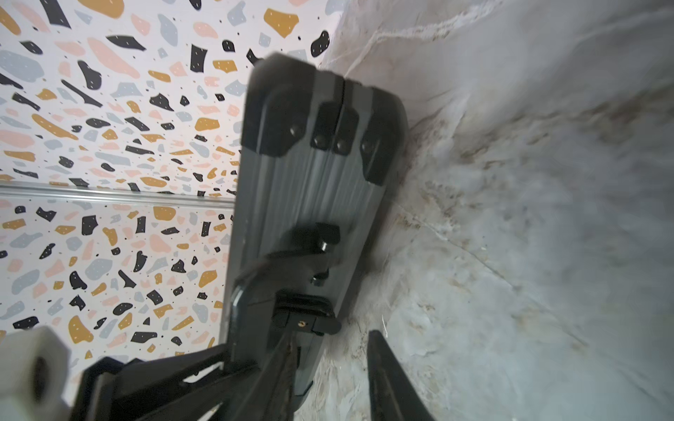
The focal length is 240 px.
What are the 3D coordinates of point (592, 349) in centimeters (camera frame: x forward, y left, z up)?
(10.4, -11.4, -5.8)

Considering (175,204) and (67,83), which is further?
(175,204)

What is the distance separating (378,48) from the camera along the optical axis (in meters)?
0.26

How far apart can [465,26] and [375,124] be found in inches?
4.07

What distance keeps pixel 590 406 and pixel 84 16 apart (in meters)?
0.65

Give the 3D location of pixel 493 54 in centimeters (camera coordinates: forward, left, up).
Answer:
(14.9, -10.2, 9.1)

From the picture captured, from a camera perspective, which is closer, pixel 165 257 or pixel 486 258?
pixel 486 258

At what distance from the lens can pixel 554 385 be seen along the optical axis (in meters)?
0.11

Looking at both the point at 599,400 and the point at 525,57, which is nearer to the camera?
the point at 599,400

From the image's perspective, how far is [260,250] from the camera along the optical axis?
0.16 m

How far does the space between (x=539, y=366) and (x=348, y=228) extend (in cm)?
12.2

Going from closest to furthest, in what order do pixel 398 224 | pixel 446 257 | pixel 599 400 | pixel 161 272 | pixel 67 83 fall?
pixel 599 400, pixel 446 257, pixel 398 224, pixel 67 83, pixel 161 272

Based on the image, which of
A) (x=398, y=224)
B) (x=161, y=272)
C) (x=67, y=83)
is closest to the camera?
(x=398, y=224)

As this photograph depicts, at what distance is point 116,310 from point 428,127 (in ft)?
2.98

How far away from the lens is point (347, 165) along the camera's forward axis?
0.491 ft

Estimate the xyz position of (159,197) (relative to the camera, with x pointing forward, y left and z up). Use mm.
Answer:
(796, 581, 36)

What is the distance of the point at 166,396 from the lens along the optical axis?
0.14 metres

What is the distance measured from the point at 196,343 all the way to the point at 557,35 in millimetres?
932

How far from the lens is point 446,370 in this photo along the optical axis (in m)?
0.17

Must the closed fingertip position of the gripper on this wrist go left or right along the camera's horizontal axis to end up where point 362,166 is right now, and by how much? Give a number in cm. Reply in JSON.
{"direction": "right", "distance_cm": 1.9}

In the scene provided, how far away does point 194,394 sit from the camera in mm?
141

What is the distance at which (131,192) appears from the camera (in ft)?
2.50

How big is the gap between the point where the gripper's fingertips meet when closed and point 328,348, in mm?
262

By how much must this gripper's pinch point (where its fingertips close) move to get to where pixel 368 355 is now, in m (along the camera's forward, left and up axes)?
(-0.003, -0.014, -0.003)

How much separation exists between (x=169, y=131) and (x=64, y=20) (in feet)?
0.77

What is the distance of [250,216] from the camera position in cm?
14.9

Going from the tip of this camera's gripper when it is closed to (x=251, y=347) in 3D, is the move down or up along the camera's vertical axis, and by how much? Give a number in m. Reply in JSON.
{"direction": "down", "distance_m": 0.034}
